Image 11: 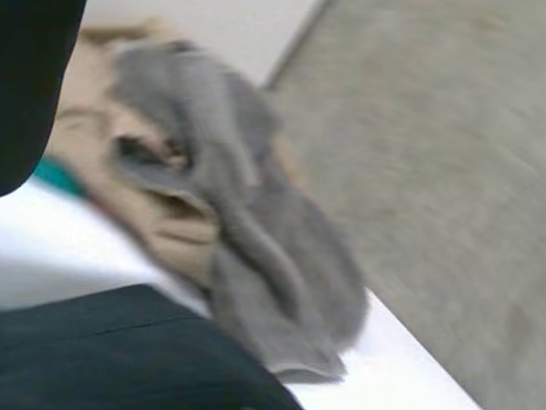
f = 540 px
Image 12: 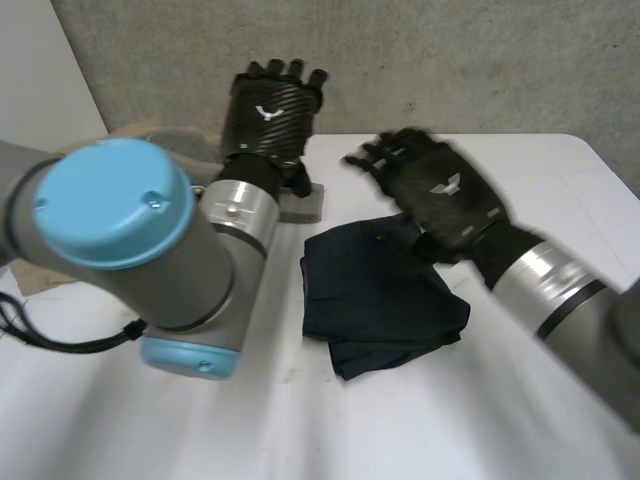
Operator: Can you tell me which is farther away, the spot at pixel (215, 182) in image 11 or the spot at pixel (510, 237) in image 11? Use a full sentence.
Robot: Between the spot at pixel (215, 182) in image 11 and the spot at pixel (510, 237) in image 11, the more distant from the lens is the spot at pixel (510, 237) in image 11.
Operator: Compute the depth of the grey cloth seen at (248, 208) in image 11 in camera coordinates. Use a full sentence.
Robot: The range from the camera to the grey cloth seen at (248, 208) in image 11 is 51.4 centimeters.
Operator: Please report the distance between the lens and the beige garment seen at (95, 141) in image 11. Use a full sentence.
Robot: The scene depth at the beige garment seen at (95, 141) in image 11 is 49.3 centimeters.
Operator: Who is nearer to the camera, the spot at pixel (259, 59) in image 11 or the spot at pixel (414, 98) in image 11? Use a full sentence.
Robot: Of the two, the spot at pixel (259, 59) in image 11 and the spot at pixel (414, 98) in image 11, the one nearest the camera is the spot at pixel (414, 98) in image 11.
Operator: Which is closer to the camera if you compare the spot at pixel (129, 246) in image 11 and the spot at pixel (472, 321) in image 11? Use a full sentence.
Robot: In the depth comparison of the spot at pixel (129, 246) in image 11 and the spot at pixel (472, 321) in image 11, the closer one is the spot at pixel (129, 246) in image 11.
